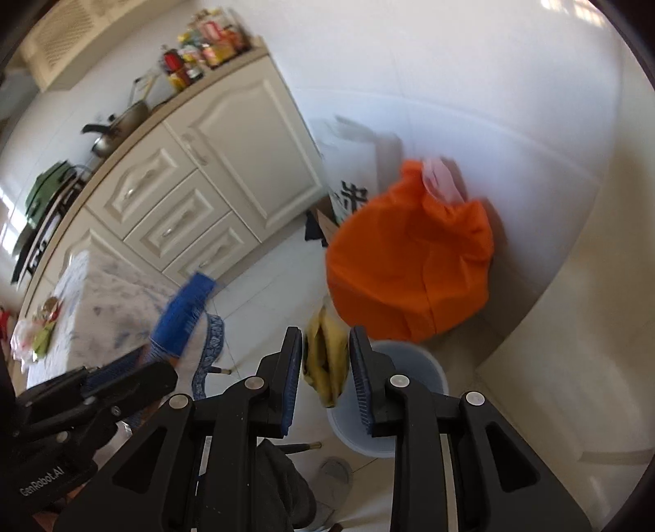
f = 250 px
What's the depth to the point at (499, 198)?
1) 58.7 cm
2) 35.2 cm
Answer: 2
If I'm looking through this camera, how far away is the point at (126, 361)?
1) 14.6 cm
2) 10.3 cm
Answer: 2
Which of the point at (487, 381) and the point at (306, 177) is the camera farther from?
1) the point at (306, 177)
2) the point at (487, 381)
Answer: 1
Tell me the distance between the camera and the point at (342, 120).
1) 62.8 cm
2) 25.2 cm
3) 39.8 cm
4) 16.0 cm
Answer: 1
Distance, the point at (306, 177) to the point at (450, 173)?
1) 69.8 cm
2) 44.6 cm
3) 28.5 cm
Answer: 1
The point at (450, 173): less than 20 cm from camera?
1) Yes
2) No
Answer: 2
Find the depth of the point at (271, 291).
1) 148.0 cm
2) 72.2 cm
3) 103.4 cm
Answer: 3
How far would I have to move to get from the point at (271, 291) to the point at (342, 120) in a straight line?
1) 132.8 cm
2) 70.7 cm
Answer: 2
